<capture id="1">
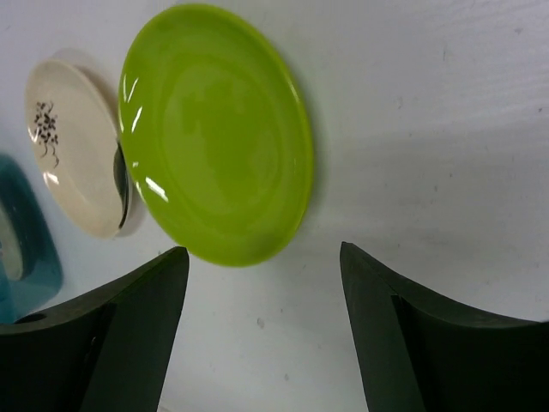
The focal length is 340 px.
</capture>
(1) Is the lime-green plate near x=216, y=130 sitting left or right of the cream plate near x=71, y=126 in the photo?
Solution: right
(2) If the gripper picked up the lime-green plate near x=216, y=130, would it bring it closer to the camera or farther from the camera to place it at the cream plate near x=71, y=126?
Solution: farther
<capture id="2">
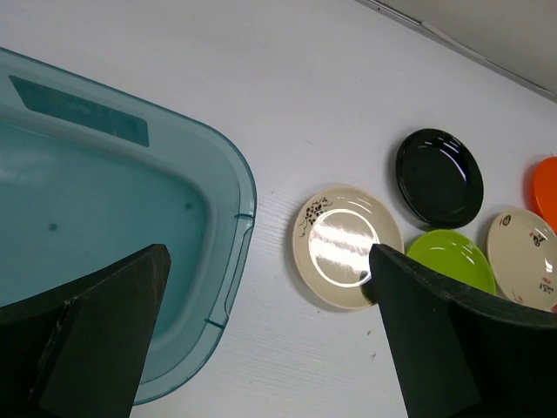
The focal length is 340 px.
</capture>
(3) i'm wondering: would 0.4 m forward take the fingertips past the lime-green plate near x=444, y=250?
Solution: yes
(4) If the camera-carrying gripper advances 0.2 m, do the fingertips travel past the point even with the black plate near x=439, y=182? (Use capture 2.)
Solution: no
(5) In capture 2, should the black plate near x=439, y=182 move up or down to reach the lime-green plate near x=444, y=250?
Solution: down
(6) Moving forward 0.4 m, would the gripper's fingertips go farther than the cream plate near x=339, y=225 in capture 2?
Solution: yes
